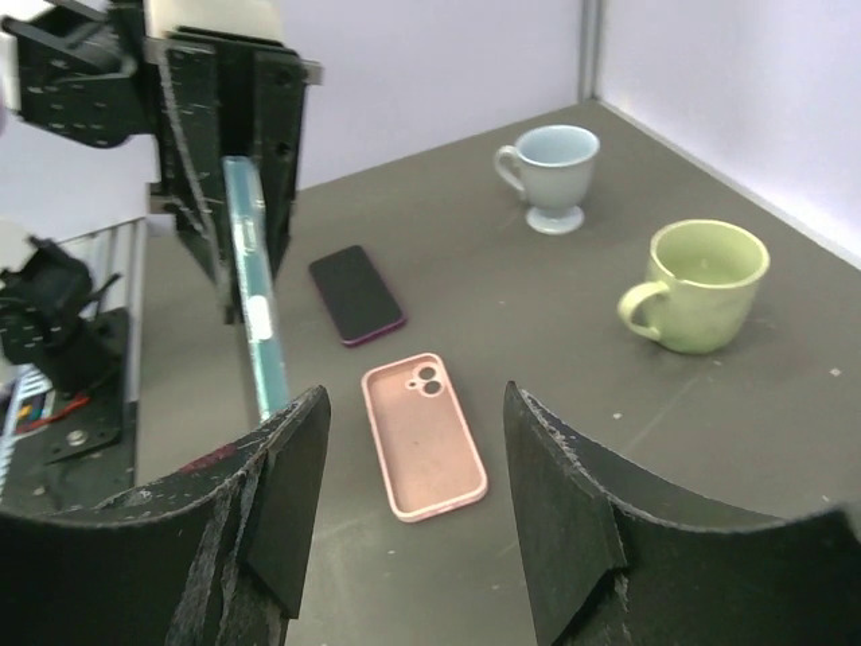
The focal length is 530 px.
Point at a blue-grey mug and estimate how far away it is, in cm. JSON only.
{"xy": [552, 175], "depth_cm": 54.9}
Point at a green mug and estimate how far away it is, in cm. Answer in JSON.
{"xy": [700, 285], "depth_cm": 40.4}
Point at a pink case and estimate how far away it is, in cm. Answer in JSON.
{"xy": [424, 434], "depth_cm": 44.6}
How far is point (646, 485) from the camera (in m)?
0.081
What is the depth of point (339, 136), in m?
0.781
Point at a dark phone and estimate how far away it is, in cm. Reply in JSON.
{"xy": [357, 294], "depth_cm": 57.5}
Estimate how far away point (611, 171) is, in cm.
68.7
